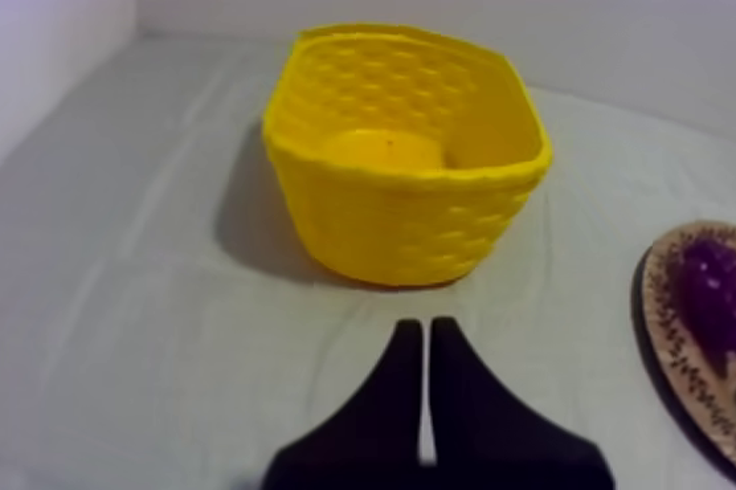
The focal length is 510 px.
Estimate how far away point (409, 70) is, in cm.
47.0
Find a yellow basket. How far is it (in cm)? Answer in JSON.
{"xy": [408, 143], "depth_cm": 49.8}
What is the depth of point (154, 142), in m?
0.473
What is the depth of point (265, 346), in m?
0.327
